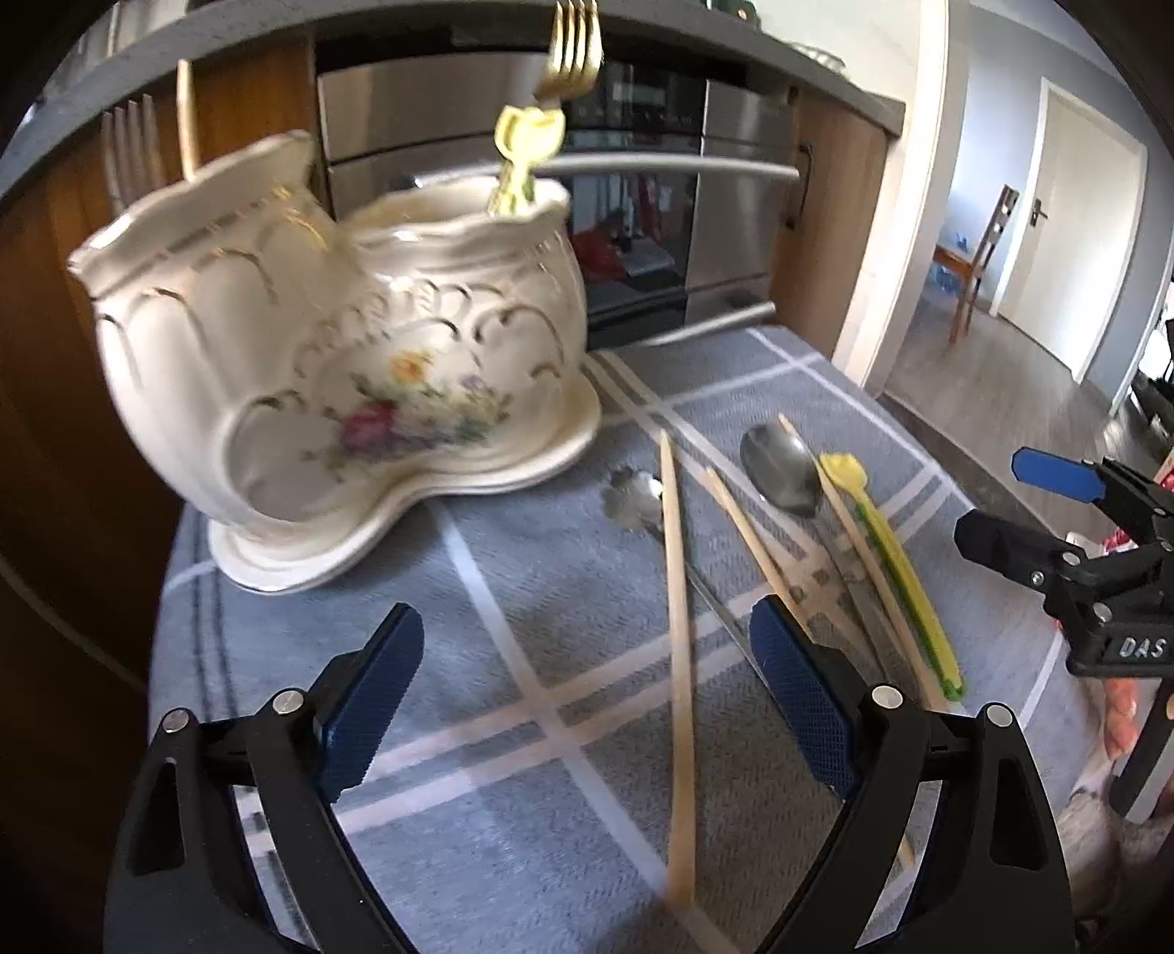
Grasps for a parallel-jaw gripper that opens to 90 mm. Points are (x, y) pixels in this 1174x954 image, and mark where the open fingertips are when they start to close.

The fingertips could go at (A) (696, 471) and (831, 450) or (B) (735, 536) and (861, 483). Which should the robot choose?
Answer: A

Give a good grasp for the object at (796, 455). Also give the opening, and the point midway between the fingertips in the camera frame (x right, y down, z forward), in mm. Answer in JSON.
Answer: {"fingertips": [[729, 489], [818, 457]], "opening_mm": 59, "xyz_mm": [90, -6, 201]}

